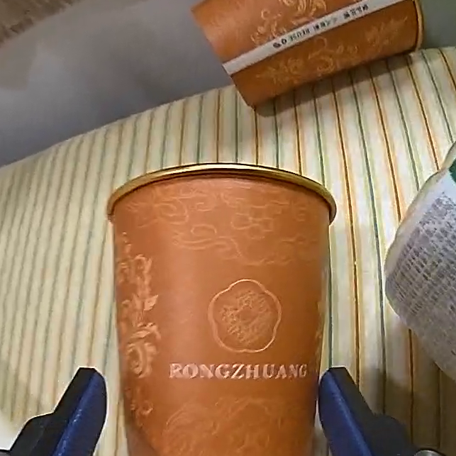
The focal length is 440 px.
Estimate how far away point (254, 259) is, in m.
0.099
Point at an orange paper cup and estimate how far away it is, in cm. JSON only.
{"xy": [219, 247], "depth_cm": 9.9}
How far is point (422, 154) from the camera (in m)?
0.157
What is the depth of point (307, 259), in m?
0.107
